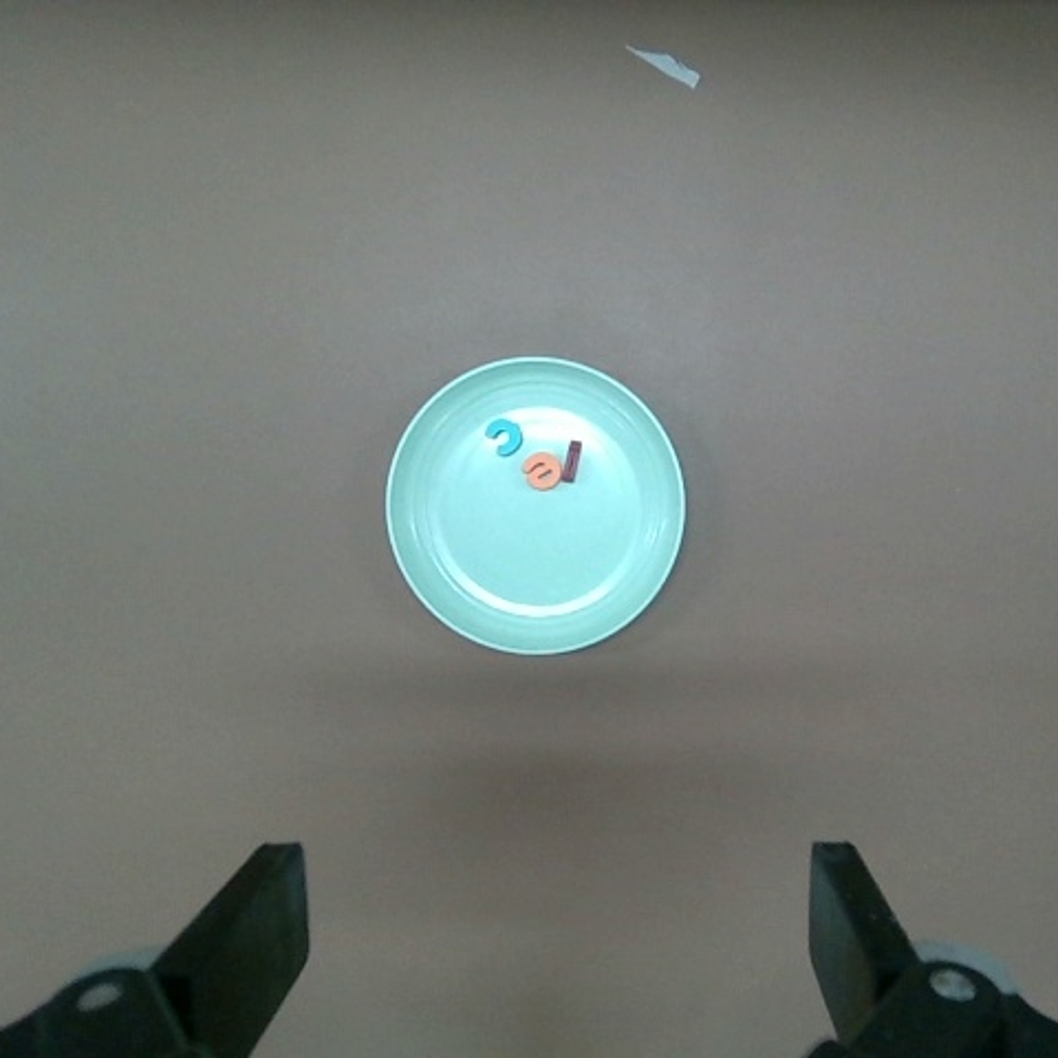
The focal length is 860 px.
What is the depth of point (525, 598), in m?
0.587
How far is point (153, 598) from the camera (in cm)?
59.1
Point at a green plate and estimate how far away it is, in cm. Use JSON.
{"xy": [536, 571], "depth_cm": 58.6}
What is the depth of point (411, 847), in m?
0.606
